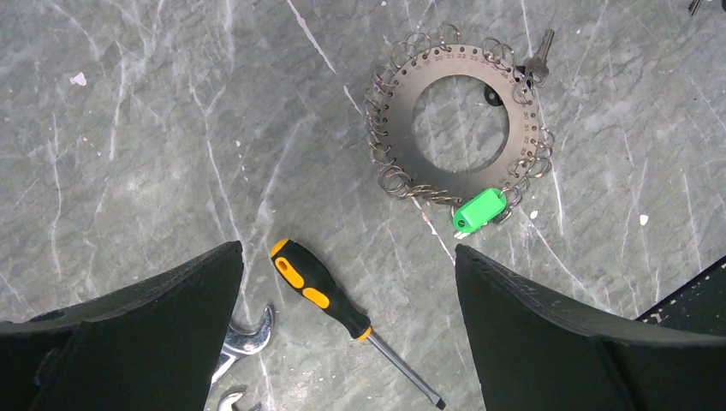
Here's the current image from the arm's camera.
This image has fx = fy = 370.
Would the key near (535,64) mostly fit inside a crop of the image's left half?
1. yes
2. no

2

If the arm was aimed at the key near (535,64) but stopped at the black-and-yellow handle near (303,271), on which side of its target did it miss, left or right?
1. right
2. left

2

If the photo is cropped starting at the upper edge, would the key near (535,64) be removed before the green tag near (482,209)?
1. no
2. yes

2

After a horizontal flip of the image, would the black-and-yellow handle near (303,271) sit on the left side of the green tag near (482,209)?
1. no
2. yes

1

